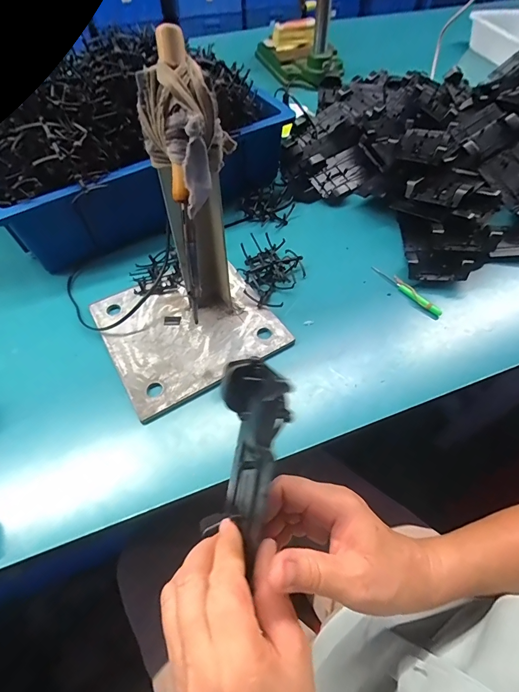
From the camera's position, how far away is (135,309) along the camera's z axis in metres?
0.466

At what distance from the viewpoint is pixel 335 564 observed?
22.2 centimetres

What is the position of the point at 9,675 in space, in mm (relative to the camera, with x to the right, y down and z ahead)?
(-475, 626, 686)

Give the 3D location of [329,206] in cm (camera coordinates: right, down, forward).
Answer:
(11.3, -22.5, 58.2)

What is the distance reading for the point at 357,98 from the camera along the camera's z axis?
67.4cm

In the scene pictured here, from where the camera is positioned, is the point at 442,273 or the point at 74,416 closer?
the point at 74,416

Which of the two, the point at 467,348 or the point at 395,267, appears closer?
the point at 395,267

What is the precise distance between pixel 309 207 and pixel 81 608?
935mm

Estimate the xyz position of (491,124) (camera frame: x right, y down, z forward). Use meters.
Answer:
(0.342, -0.327, 0.533)

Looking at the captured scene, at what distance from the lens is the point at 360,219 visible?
0.568 meters

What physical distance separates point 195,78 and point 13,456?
15.53 inches

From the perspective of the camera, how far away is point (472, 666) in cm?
21.8

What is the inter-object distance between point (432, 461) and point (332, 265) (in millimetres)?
611

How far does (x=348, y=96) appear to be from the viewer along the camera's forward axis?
26.56 inches

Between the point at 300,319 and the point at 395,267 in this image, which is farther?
the point at 395,267

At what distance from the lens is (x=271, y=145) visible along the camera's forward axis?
1.885ft

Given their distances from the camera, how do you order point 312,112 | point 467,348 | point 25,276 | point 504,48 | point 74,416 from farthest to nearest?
1. point 504,48
2. point 312,112
3. point 467,348
4. point 25,276
5. point 74,416

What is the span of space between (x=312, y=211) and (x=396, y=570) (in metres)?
0.504

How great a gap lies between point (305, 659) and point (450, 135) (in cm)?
66.5

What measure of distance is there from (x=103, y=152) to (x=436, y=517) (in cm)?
94.5

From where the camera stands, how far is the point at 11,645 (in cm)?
70.9

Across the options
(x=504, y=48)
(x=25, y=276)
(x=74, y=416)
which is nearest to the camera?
(x=74, y=416)

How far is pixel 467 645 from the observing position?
23.8 cm
